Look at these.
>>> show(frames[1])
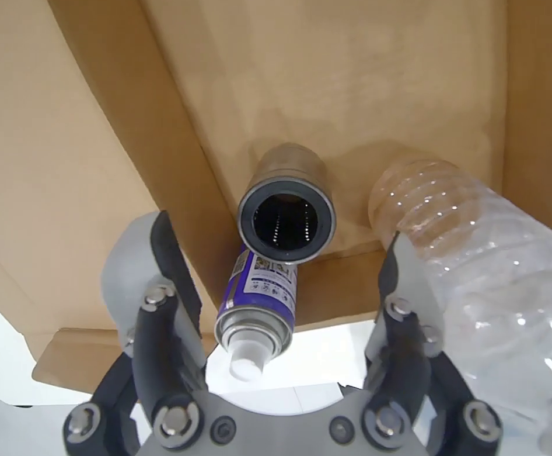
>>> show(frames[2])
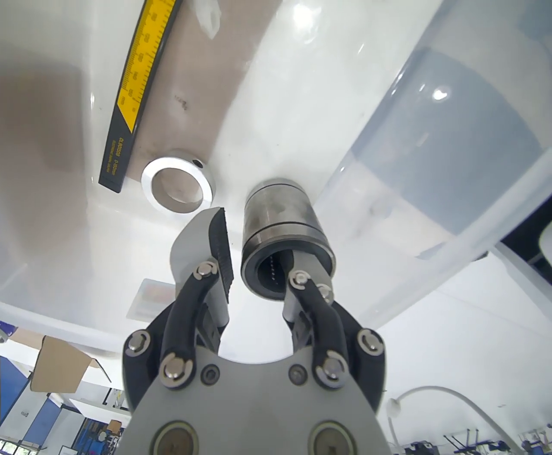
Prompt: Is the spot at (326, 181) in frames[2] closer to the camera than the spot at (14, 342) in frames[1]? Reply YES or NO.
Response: YES

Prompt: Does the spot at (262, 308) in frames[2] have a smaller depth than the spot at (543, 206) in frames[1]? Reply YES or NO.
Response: NO

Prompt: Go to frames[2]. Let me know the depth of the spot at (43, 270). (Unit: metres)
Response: 0.216 metres

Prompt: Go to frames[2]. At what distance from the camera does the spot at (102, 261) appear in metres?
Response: 0.213 metres

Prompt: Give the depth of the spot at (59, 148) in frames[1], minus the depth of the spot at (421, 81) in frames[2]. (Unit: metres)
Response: 0.043 metres

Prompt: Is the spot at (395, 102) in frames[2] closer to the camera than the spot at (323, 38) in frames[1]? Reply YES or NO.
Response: YES

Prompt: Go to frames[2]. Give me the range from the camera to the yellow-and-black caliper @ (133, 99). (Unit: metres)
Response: 0.115 metres

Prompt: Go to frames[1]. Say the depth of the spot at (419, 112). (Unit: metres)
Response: 0.177 metres

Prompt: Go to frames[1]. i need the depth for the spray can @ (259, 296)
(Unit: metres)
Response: 0.148 metres

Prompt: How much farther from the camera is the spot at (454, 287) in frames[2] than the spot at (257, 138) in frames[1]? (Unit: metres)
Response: 1.070 metres

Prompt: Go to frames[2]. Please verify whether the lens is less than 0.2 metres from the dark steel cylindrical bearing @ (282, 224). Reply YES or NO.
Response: YES

